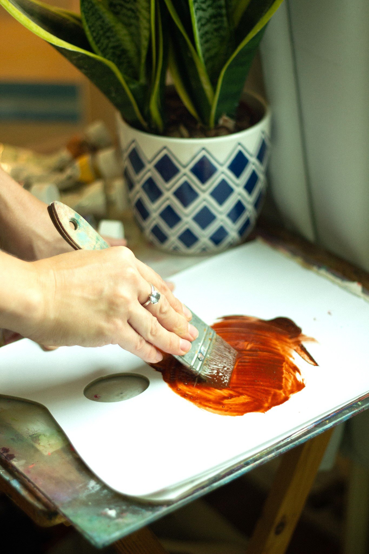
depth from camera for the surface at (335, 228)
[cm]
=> 85.2
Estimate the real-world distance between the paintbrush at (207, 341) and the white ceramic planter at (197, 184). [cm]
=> 17.6
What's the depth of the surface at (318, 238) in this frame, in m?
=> 0.894
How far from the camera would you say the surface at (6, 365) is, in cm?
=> 70.5
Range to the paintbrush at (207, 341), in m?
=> 0.703
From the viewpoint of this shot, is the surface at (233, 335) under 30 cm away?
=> No.
